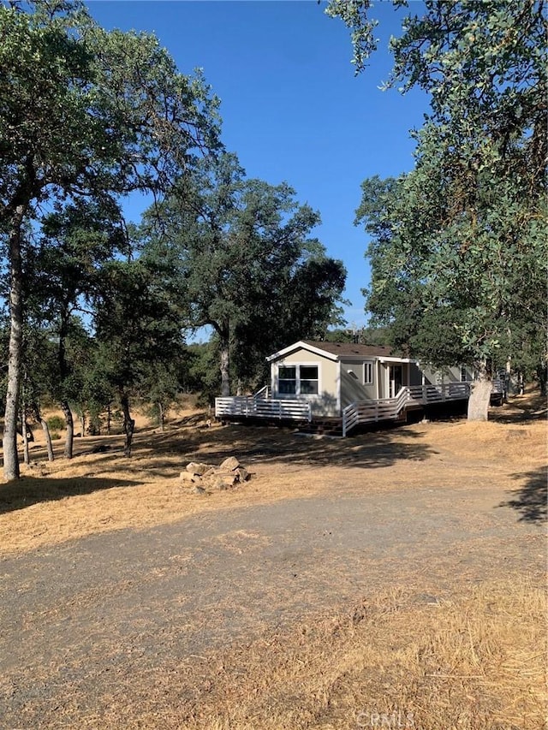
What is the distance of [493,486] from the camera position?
918cm

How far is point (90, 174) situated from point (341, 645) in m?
9.69

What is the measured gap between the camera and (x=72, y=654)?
3.31 metres

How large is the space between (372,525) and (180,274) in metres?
18.5

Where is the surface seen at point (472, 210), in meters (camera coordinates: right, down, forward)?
(1.44, -1.12, 3.61)

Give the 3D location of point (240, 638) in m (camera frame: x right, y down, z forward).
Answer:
(-0.24, 1.91, 3.48)

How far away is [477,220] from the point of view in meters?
3.64

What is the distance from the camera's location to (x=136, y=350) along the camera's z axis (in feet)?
49.8

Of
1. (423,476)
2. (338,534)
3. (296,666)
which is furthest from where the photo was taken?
(423,476)

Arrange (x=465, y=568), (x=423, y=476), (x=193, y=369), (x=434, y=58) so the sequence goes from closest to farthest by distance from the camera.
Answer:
(x=434, y=58)
(x=465, y=568)
(x=423, y=476)
(x=193, y=369)

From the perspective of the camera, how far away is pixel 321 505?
7781 mm

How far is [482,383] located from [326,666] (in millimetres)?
18989

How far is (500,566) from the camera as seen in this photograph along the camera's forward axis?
15.8 ft

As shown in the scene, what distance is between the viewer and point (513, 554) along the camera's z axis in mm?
5207

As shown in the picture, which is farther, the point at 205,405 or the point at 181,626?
the point at 205,405

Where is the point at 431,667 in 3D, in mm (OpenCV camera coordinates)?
(949, 1821, 2988)

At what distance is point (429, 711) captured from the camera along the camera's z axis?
8.46 ft

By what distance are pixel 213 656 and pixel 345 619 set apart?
1055mm

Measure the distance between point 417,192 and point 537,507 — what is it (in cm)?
580

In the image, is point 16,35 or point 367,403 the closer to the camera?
point 16,35

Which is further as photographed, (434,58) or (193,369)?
(193,369)

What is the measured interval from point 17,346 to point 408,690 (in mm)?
9974

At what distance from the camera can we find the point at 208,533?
20.5ft
